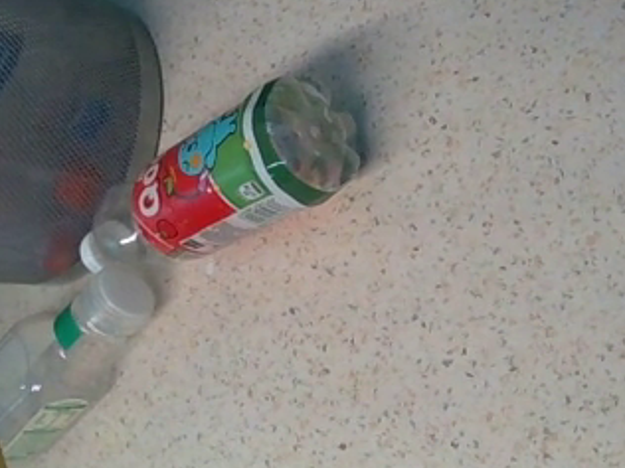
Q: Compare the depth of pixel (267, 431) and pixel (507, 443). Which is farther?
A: Pixel (267, 431)
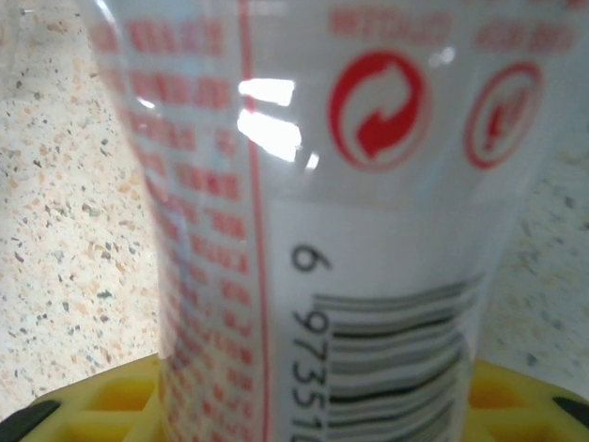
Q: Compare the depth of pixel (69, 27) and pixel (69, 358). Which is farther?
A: Pixel (69, 358)
